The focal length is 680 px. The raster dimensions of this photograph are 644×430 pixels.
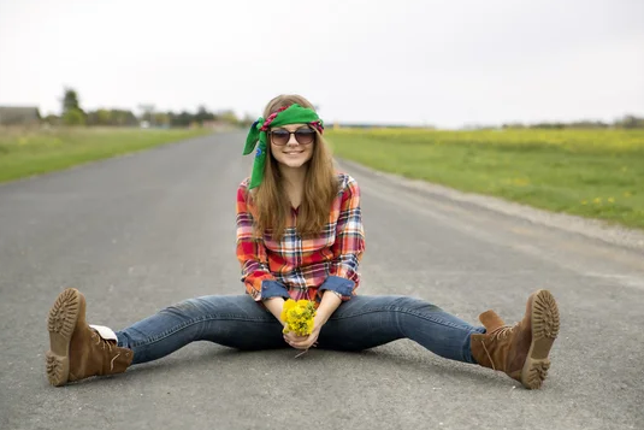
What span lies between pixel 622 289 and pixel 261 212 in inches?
136

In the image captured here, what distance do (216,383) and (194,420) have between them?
45 centimetres

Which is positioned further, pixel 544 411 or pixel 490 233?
pixel 490 233

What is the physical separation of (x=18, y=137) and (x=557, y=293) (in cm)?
3319

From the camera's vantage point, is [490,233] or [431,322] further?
[490,233]

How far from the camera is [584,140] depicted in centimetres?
3122

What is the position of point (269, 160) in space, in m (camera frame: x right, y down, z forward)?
(-0.29, -0.29, 3.69)

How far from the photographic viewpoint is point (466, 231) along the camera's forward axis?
8.88 metres

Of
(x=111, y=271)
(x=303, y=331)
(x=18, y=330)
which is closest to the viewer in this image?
(x=303, y=331)

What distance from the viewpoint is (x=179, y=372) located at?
3478mm

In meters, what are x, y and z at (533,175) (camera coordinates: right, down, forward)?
(5.44, -1.02, 17.55)

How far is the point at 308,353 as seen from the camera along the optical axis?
12.3 feet

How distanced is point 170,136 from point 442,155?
1749 inches

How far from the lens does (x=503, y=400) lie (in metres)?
3.06

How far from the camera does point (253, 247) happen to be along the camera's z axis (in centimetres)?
372

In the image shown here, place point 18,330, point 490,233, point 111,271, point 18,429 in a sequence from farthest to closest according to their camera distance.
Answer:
1. point 490,233
2. point 111,271
3. point 18,330
4. point 18,429

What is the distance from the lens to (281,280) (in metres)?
3.72

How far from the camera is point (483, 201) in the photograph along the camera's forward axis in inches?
489

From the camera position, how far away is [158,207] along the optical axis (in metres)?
11.4

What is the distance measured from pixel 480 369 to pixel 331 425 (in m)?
1.08

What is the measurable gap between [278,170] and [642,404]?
211cm

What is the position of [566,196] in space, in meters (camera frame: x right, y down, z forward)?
(4.40, -0.32, 12.30)

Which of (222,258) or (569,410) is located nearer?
(569,410)
